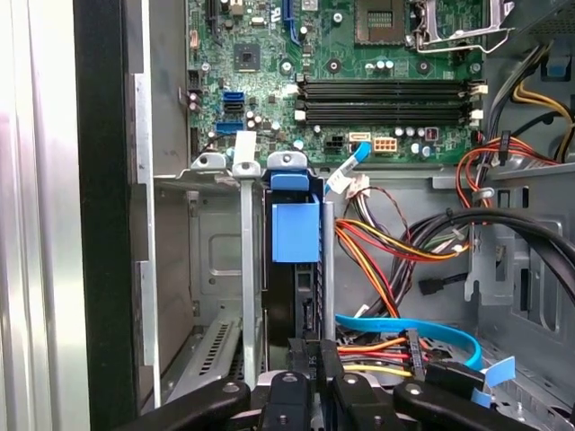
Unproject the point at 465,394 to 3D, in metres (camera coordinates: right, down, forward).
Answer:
(0.052, 0.051, 0.102)

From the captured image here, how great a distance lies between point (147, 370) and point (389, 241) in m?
0.164

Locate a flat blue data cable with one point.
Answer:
(404, 325)

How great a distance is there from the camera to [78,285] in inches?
12.35

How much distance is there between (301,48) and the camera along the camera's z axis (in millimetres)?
291

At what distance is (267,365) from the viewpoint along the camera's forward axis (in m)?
0.164

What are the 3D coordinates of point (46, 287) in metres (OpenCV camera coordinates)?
(-0.215, 0.060, 0.313)

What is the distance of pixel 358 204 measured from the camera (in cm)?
29.1

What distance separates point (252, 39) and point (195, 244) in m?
0.179

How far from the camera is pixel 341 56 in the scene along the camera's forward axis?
0.292 meters

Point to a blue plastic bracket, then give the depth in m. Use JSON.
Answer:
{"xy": [296, 233], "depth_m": 0.157}

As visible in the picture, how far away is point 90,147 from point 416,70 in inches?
10.25

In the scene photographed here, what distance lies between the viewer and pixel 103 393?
142 millimetres

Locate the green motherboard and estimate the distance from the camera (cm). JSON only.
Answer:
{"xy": [360, 54], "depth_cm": 29.2}

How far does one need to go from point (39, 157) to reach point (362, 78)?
28.6 cm

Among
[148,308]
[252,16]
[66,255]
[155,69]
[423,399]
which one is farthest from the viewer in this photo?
[66,255]

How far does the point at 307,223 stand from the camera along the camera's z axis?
158 mm

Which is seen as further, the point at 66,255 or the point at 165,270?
the point at 66,255

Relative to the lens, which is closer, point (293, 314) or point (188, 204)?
point (293, 314)

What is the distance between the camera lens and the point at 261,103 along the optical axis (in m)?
0.292
